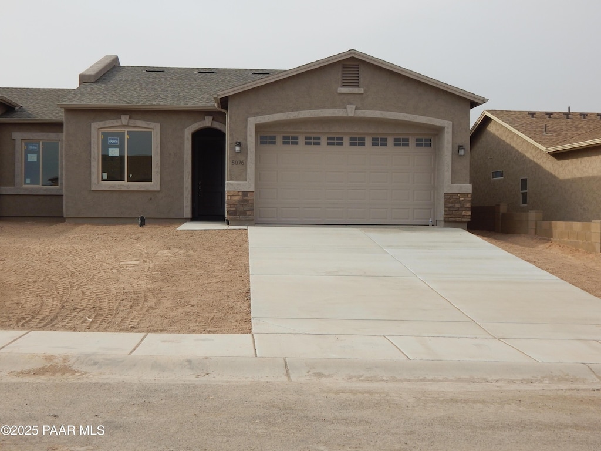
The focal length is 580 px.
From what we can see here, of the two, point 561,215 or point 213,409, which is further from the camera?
point 561,215

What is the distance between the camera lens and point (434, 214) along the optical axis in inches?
702

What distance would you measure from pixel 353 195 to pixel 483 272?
6.60 m

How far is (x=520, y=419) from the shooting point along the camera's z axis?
495cm

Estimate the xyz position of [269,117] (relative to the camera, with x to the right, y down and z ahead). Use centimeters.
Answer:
(-91, -313, 1675)

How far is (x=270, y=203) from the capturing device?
693 inches

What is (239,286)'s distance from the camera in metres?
10.3

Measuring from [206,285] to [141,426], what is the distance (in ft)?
18.6

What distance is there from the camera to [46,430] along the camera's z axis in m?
4.42

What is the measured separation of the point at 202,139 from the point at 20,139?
639 cm

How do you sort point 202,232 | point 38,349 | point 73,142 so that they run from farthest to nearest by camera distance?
point 73,142
point 202,232
point 38,349

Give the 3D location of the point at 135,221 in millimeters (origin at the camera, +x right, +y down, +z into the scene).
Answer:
(-5345, -124, 18734)

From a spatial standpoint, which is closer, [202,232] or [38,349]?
[38,349]

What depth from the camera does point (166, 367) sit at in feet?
20.4

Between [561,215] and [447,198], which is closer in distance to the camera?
[447,198]

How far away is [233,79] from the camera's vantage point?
22.7 m

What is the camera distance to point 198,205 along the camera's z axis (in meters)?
21.9

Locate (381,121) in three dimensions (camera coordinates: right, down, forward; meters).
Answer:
(2.45, -3.14, 17.50)

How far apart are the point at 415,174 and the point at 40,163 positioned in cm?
1324

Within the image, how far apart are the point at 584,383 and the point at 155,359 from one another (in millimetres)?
4667

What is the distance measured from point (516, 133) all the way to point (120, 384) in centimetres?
2091

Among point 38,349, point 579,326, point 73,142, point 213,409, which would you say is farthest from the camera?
point 73,142

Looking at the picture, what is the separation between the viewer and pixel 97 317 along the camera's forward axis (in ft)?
27.1
